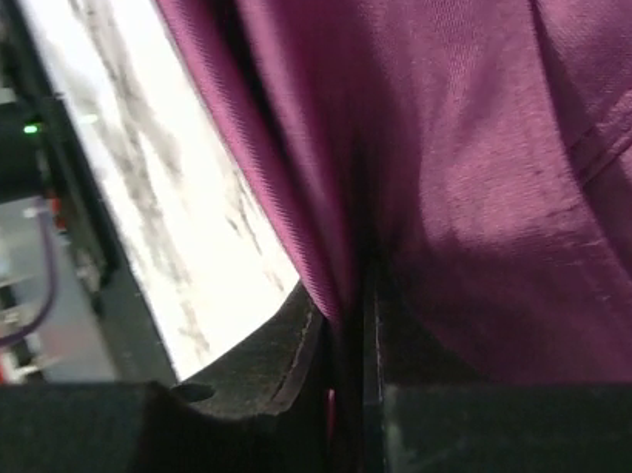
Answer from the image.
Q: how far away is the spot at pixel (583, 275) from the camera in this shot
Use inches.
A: 4.0
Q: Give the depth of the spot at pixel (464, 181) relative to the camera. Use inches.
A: 4.5
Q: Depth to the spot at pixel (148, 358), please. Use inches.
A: 14.8
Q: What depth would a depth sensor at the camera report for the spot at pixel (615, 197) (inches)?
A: 3.7
